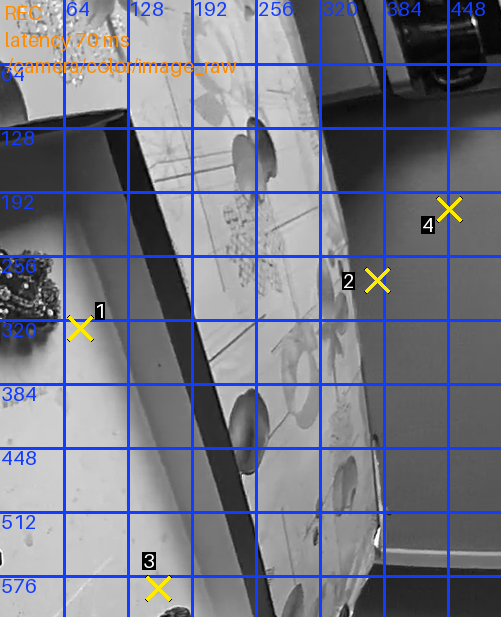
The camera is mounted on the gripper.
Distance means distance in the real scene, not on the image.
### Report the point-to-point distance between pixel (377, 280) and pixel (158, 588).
Around 126cm.

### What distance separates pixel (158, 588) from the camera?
Maybe 25cm.

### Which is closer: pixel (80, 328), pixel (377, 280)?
The closer one is pixel (80, 328).

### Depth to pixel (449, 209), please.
131cm or so.

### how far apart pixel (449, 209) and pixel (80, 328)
Approximately 125cm.

